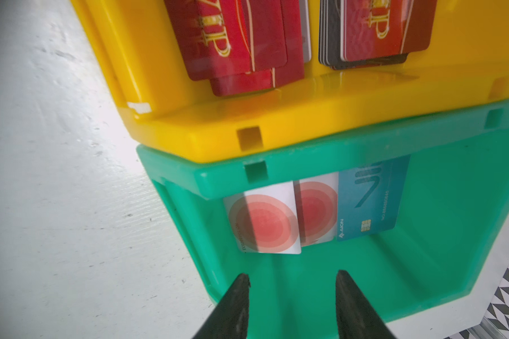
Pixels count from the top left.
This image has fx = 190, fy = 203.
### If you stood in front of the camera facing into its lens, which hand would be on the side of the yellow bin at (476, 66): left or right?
Left.

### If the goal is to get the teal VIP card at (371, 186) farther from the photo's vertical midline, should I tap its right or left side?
Left.

